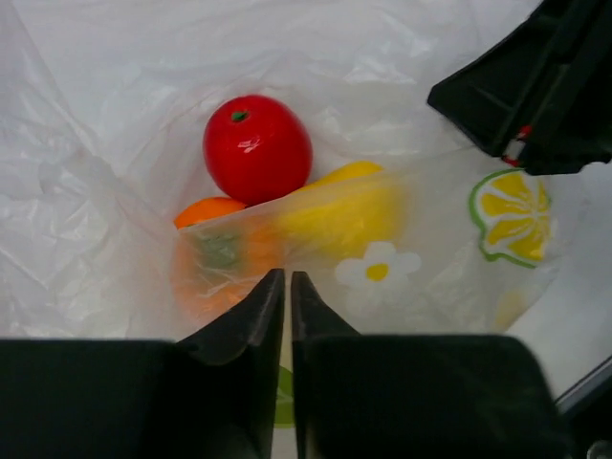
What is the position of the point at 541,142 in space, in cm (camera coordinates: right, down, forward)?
(10.8, -4.2, 16.7)

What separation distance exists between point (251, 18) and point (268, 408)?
1.175 ft

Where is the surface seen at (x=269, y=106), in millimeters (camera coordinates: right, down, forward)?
(-23, -90, 262)

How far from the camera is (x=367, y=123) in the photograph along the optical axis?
0.331m

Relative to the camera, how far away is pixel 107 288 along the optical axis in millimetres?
288

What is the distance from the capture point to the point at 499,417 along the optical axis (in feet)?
0.098

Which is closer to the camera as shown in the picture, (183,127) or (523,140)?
(523,140)

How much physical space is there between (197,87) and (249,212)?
0.156 meters

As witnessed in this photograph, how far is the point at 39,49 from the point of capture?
13.12 inches

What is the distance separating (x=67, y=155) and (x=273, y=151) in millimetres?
189

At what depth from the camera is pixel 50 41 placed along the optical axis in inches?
13.20

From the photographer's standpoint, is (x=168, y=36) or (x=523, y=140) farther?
(x=168, y=36)

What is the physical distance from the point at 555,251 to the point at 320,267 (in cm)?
20.5

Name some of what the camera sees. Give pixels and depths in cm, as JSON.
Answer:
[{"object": "yellow fruit", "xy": [344, 205], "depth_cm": 24.4}, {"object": "red fruit", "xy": [256, 147], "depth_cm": 24.9}, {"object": "plastic bag", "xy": [87, 220], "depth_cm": 30.0}]

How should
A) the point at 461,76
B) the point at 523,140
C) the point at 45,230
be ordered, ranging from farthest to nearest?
the point at 45,230 > the point at 461,76 > the point at 523,140

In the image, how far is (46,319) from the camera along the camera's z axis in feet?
0.920

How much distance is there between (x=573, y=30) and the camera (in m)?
0.153

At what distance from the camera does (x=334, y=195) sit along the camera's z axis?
0.245 m
